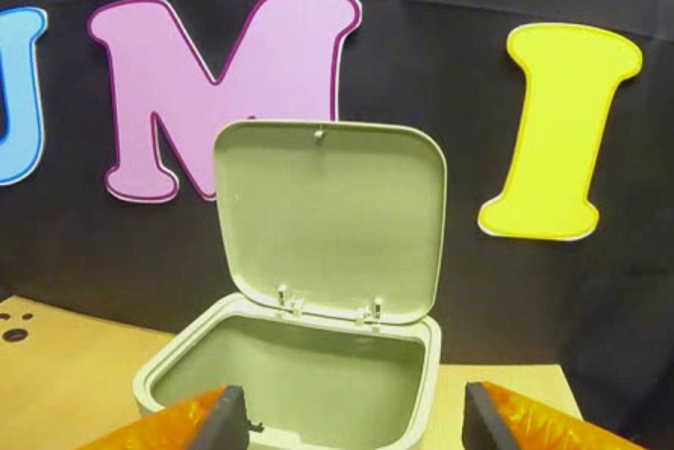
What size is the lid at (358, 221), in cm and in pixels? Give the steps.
Real span ≈ 18.6 cm
Edges: (220, 217), (443, 225)
Span in the image = √((443 - 220)² + (225 - 217)²) = 223 px
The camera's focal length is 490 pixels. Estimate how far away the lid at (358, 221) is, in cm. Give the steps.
Distance = focal length × real span / span in the image = 490 × 18.6 / 223 = 40.9 cm
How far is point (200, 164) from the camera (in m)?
0.610
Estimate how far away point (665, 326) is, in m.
0.610
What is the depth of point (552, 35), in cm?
48.3
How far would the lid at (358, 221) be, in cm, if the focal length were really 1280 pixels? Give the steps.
Distance = focal length × real span / span in the image = 1280 × 18.6 / 223 = 106.8 cm
